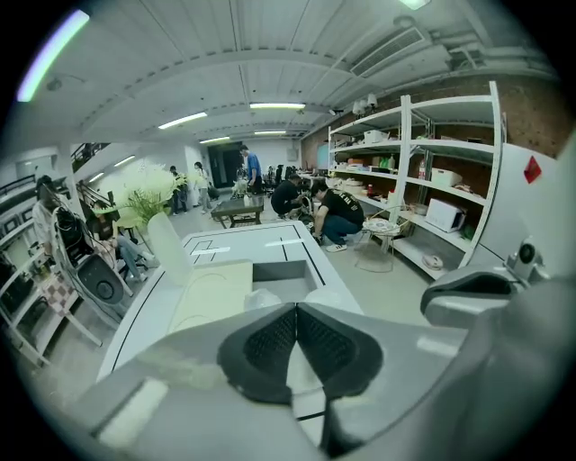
Query: Find the distance between the box located at [283, 273] and the camera.
Result: 31.1 centimetres
Query: What is the distance between the camera and the table located at [262, 242]?
Result: 50.5 centimetres
Query: Does the point at [381, 152] lie beyond 90 centimetres of the camera?
Result: Yes
Query: I want to know how far the point at [276, 240] is from the camera.
Result: 51.3 centimetres
